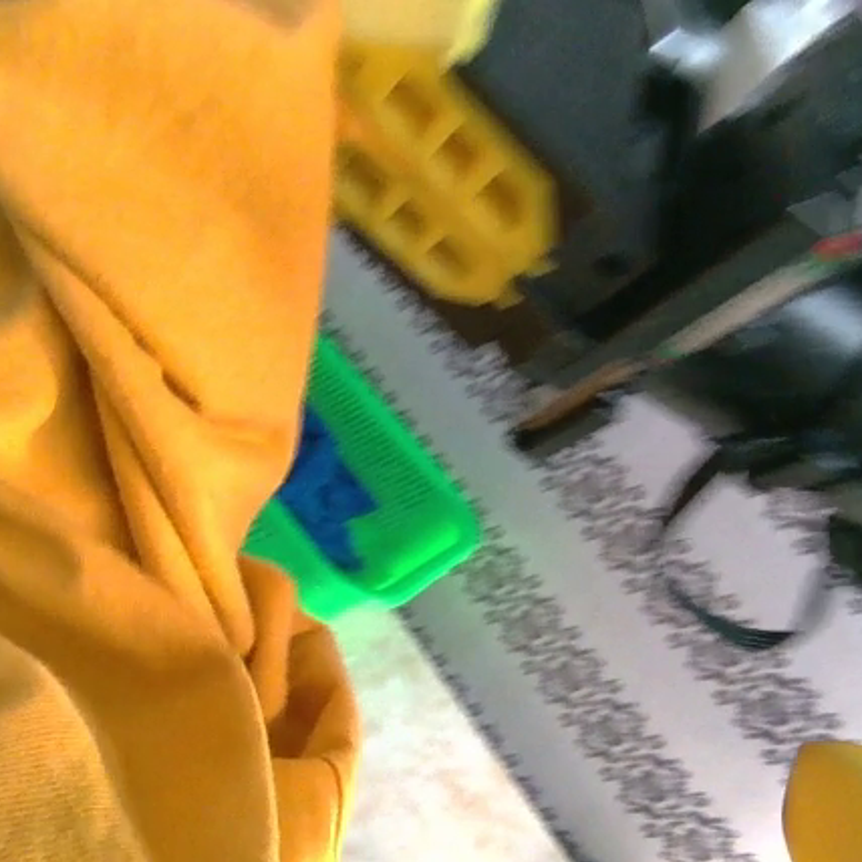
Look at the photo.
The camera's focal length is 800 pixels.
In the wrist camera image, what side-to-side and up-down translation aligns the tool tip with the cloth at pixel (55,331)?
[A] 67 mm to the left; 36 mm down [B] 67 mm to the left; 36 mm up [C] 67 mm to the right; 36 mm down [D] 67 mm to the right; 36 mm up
[B]
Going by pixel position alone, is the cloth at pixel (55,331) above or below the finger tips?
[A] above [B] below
[A]
